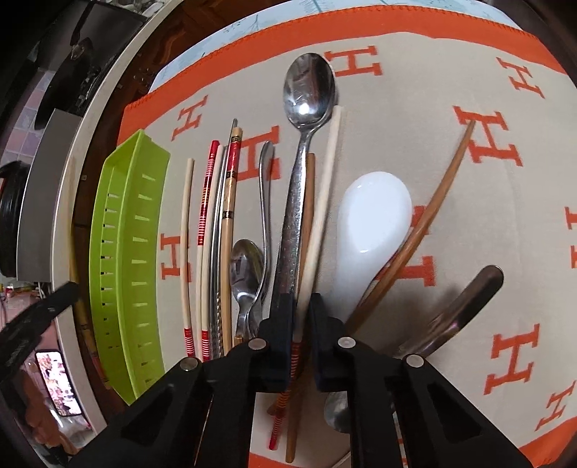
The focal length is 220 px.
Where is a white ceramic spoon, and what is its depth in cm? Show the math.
Location: (375, 212)
Edge pixels: (337, 241), (394, 253)
Size in pixels = √((394 - 337)² + (253 - 241)²) = 58 px
True size ≈ 3.0 cm
Depth = focal length × true size / size in pixels = 220 × 3.0 / 58 = 11.4 cm
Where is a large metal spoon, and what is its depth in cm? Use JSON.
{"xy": [309, 91], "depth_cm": 12.2}
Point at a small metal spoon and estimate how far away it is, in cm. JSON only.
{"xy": [245, 267], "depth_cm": 13.5}
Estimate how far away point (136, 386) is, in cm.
13.7
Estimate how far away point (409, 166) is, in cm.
11.3
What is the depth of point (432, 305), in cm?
10.3
